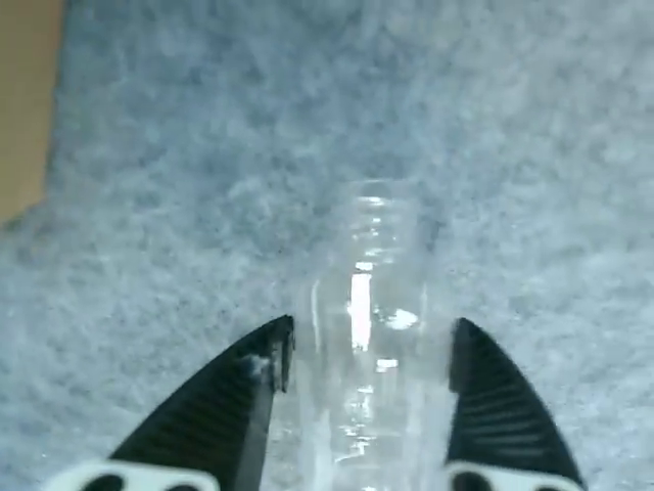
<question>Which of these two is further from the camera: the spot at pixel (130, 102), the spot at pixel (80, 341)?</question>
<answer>It would be the spot at pixel (80, 341).</answer>
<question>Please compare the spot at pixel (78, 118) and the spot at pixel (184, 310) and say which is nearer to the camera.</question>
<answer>The spot at pixel (78, 118) is closer to the camera.</answer>
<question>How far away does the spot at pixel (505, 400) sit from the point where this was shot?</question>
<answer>Somewhere near 9.4 centimeters.</answer>
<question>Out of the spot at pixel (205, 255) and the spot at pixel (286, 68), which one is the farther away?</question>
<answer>The spot at pixel (205, 255) is deeper.</answer>
